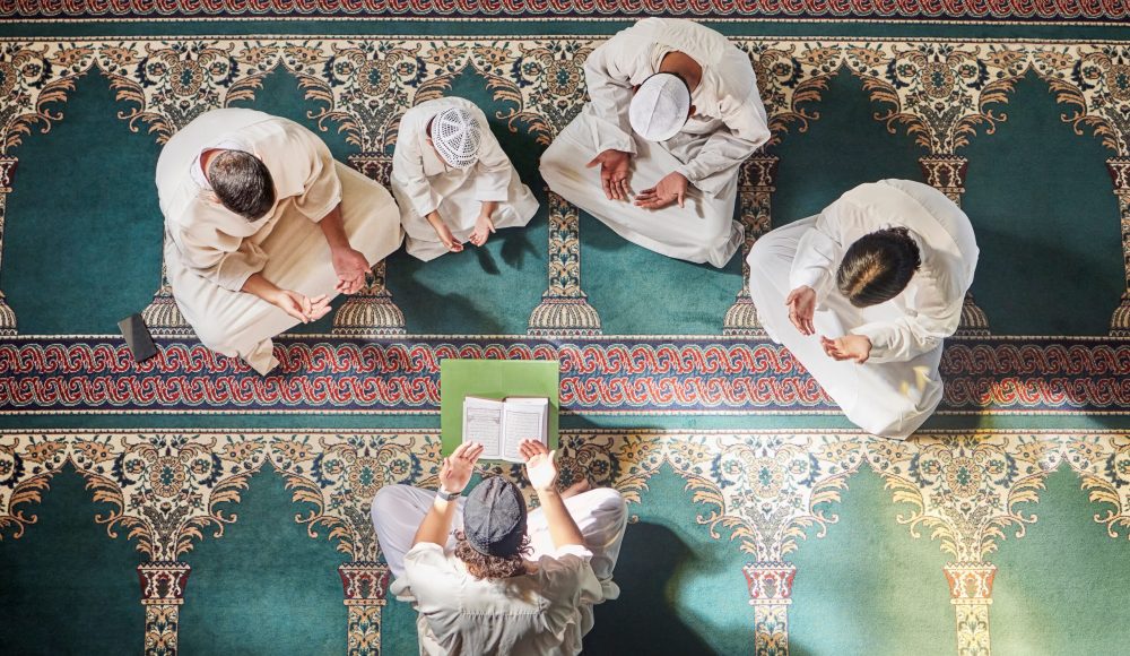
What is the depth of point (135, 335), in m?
3.082
